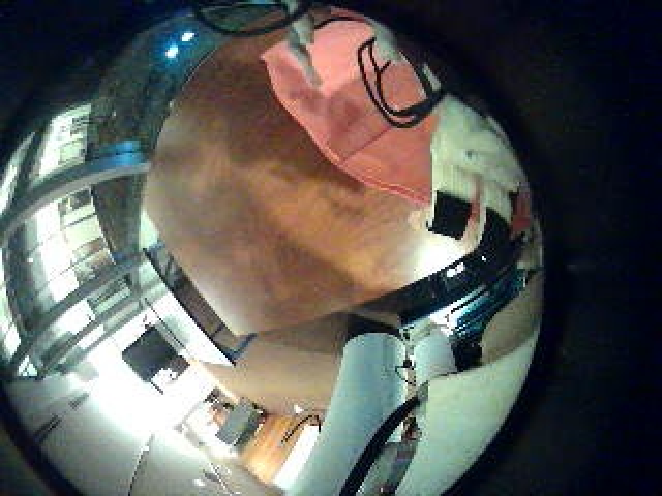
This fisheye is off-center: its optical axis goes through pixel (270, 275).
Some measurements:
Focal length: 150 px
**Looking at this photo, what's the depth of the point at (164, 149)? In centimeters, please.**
28.2 cm.

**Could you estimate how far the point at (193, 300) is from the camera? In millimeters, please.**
2628 mm.

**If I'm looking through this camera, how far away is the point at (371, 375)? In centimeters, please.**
71.6 cm.

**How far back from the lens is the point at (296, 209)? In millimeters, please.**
226 mm.

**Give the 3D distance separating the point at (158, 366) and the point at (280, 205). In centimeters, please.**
545.2 cm.

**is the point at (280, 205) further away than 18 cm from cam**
Yes.

